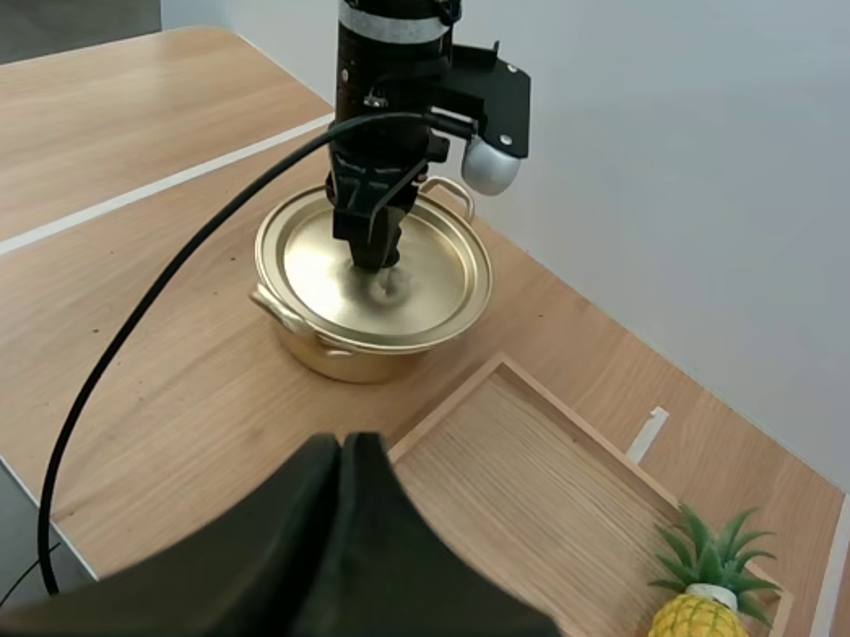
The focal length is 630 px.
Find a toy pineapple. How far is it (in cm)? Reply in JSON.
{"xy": [698, 634], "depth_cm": 34.5}
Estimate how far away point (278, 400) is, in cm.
44.4
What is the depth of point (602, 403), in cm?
52.4
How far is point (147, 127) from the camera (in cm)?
60.0
